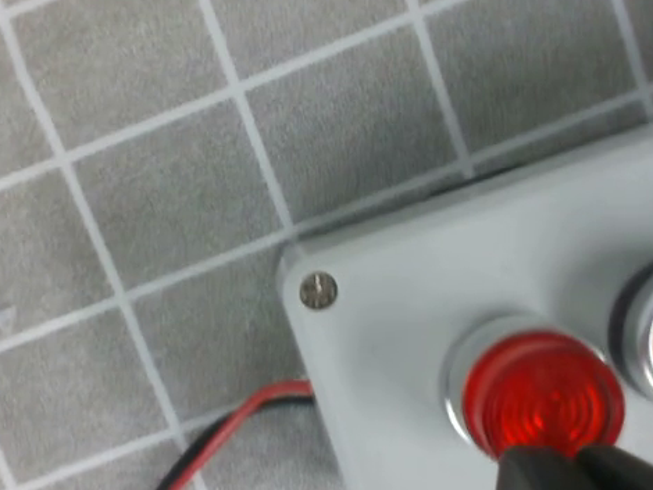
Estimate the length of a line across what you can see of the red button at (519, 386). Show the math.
Real span ≈ 2.9 cm
Opposite edges: (446, 389), (618, 383)
Apparent span = sqrt((618 - 446)^2 + (389 - 383)^2) = 172 px
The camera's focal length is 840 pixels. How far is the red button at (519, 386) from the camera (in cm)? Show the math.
Distance = focal length * real span / apparent span = 840 * 2.9 / 172 = 14.2 cm
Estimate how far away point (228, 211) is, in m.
0.215
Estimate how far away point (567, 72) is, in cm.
20.8
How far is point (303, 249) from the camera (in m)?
0.180
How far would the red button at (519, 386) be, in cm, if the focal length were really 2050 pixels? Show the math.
Distance = focal length * real span / apparent span = 2050 * 2.9 / 172 = 34.6 cm
